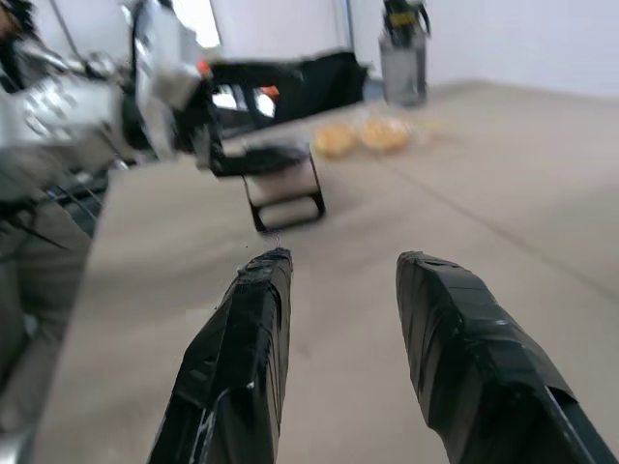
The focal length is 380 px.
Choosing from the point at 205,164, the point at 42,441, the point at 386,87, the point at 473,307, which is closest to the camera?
the point at 473,307

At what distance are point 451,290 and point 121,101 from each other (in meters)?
0.290

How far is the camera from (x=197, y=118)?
0.286 m

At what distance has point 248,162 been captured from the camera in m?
0.336

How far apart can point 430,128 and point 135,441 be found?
0.516 m

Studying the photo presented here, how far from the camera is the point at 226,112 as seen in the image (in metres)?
0.302

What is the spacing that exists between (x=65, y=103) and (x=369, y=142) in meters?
0.353

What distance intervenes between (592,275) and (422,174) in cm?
21.1

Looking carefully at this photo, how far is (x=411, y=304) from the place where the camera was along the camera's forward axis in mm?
85

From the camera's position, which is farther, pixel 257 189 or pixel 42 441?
pixel 257 189

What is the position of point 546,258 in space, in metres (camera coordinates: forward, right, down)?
(0.275, 0.174, 0.020)

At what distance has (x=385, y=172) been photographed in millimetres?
457

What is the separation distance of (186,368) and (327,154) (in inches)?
19.53

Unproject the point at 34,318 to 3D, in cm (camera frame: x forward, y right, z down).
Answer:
(82.6, -59.2, 19.0)

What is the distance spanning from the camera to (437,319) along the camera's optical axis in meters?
0.068

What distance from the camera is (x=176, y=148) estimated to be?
293 mm

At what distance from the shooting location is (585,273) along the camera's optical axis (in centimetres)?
25.6

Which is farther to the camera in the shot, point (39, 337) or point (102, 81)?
point (39, 337)

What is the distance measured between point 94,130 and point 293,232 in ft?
0.617

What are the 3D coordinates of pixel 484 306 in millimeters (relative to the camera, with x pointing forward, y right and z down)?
(66, 31, 13)

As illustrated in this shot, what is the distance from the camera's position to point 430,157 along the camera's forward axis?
472 millimetres

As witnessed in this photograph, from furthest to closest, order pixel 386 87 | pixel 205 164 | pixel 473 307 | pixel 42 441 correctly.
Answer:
pixel 386 87
pixel 205 164
pixel 42 441
pixel 473 307

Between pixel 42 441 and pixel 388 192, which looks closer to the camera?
pixel 42 441
